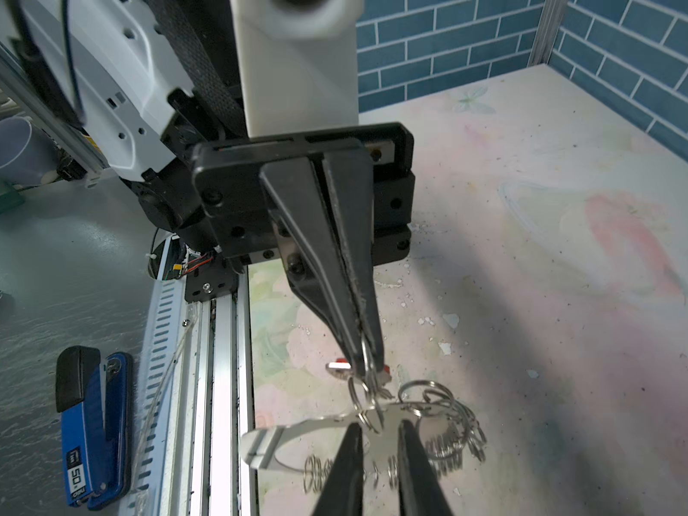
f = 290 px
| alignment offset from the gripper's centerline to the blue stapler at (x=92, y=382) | 31.1 cm left and 15.9 cm down |
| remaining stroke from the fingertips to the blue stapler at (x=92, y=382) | 16.7 cm |
